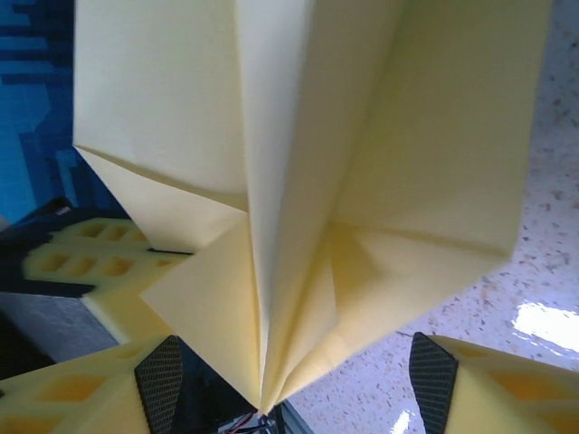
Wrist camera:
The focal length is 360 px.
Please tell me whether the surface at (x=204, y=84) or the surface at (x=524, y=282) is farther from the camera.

the surface at (x=524, y=282)

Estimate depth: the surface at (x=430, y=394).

approx. 81 mm

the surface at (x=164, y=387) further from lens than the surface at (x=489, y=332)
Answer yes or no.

no

